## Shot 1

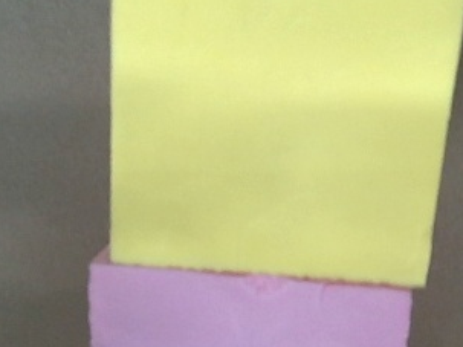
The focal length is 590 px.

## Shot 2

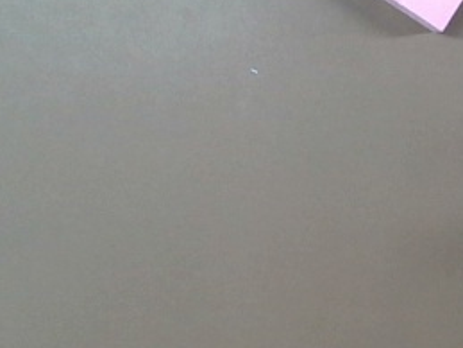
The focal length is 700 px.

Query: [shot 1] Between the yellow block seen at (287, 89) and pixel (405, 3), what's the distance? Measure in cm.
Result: Approximately 2.4 centimetres.
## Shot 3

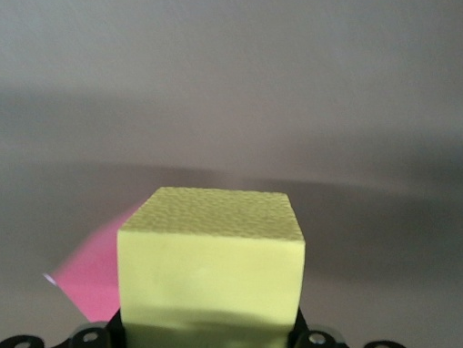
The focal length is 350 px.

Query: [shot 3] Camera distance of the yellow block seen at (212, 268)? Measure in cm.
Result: Approximately 10.9 centimetres.
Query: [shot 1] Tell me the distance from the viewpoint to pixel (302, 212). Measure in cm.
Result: Approximately 10.3 centimetres.
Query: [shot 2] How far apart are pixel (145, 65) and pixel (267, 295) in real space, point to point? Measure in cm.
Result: Approximately 23.1 centimetres.
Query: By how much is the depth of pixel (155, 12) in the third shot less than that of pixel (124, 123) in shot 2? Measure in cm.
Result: 40.9 centimetres.
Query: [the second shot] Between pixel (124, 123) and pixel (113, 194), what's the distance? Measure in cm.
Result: Approximately 6.6 centimetres.
